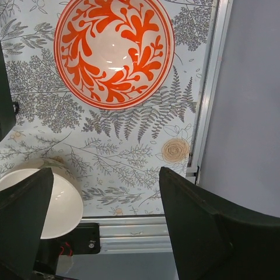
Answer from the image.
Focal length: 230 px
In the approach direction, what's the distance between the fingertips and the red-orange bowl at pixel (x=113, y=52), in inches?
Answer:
approximately 6.4 in
